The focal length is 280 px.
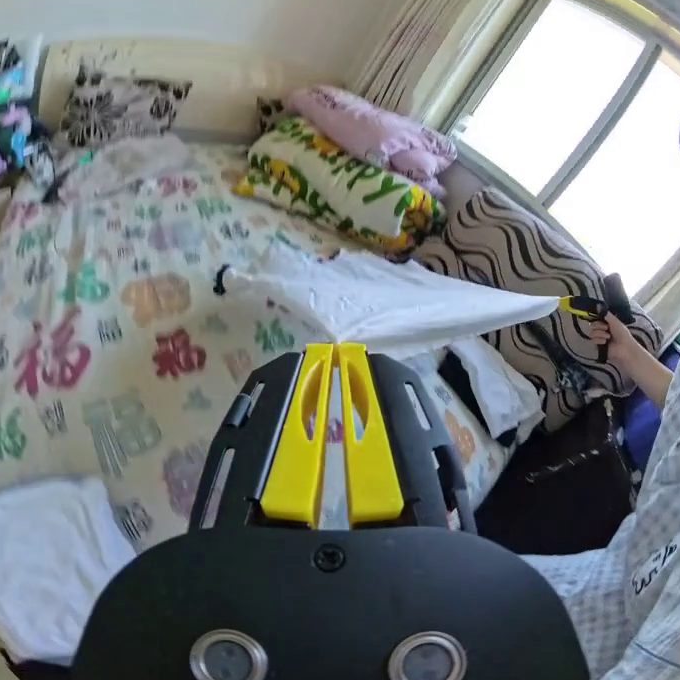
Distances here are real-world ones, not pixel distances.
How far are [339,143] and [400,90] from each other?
0.62 metres

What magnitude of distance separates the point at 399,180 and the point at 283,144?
538 millimetres

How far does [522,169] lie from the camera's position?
3.712 feet

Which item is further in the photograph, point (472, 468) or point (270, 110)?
point (270, 110)

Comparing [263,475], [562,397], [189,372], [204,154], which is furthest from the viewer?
[204,154]

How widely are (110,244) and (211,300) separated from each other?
379 millimetres

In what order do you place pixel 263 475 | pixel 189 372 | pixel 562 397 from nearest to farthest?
pixel 263 475, pixel 189 372, pixel 562 397

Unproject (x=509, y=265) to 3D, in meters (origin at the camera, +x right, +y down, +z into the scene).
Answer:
(0.646, -0.282, 0.935)

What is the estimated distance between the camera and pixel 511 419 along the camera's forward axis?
0.77 meters

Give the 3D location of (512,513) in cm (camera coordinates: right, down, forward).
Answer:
(56.0, 56.2, 70.5)

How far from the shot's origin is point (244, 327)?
2.117ft

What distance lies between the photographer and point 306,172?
1.02 metres

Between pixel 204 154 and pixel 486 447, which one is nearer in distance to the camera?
pixel 486 447

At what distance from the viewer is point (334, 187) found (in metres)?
1.01

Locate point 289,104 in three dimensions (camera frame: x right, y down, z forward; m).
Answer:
(-0.269, -1.264, 1.179)

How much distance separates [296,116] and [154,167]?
0.78 m

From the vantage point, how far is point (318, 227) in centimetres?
109.8

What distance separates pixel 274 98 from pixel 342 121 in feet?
2.23

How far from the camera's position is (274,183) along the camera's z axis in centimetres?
104.6

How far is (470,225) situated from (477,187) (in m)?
0.26

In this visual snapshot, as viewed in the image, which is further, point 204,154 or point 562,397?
point 204,154

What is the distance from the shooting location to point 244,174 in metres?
1.13

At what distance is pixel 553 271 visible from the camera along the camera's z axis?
82.6 centimetres
